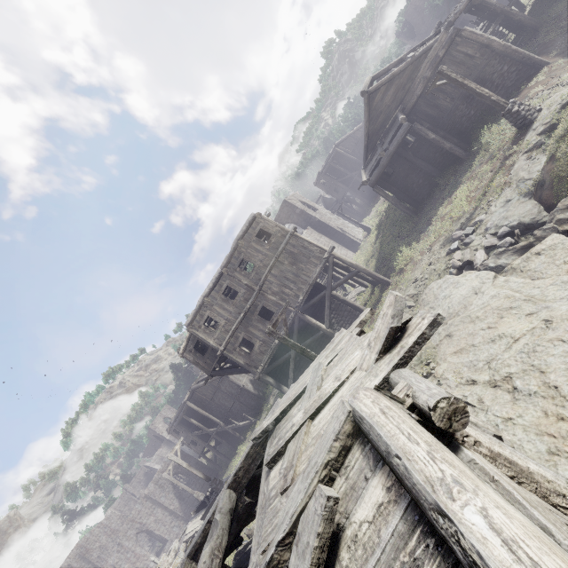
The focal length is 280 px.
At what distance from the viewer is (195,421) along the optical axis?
3797 centimetres

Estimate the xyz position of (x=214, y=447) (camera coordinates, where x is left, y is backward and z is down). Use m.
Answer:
(9.47, -38.59, 22.25)

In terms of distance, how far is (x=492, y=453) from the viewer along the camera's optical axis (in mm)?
2703

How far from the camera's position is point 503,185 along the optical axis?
1221 cm

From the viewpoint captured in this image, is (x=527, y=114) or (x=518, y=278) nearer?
(x=518, y=278)

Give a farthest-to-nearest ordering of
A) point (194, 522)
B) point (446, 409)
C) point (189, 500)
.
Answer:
point (189, 500) > point (194, 522) > point (446, 409)

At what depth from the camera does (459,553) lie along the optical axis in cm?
146

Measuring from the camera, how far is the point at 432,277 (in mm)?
13320

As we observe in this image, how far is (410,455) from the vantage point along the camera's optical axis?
76.6 inches

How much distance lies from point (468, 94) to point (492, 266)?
14.3 m

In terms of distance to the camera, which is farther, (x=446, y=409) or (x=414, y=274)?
(x=414, y=274)

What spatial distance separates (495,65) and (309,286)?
17.0 m

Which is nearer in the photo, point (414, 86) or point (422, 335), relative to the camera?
point (422, 335)

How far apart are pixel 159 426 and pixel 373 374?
73855mm

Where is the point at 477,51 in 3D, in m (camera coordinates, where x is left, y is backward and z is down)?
(-11.37, -16.66, -13.61)

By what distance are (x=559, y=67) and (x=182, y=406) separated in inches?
1773

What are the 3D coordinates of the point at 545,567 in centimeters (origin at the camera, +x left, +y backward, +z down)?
(-109, -118, 118)

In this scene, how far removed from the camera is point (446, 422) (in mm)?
2422

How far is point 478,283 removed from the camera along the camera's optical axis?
31.0ft

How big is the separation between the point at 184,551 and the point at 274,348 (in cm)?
1486

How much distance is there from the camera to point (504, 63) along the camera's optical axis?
54.2ft

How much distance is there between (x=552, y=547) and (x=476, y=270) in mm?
11665

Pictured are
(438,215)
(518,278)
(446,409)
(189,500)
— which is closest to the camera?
(446,409)
